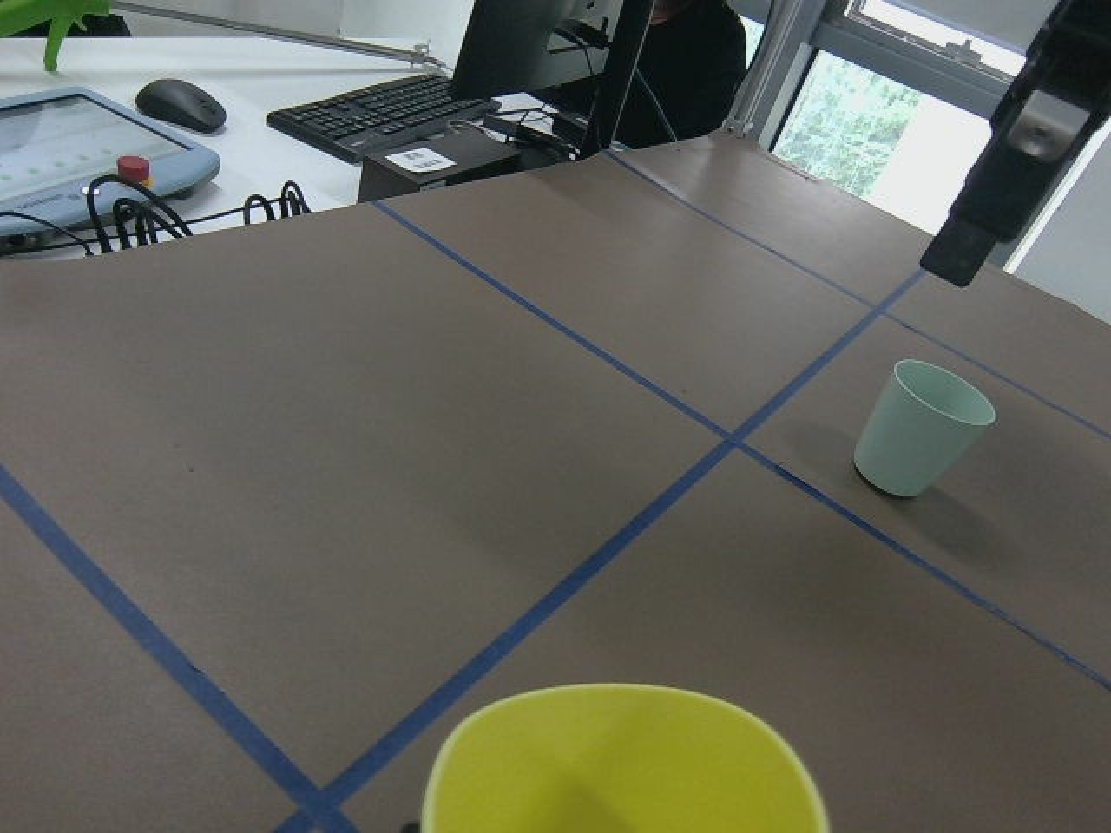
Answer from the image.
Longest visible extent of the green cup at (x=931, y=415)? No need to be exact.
Approximately 0.10 m
